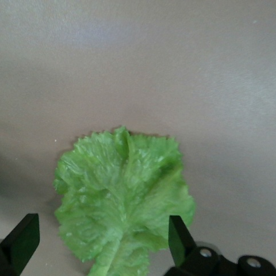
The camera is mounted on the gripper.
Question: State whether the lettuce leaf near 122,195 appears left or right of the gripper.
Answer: right

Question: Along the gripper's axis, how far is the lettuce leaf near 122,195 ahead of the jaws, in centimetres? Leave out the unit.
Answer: 2.5

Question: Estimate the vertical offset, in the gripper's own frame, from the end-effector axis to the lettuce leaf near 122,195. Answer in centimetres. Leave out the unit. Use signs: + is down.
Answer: -0.9

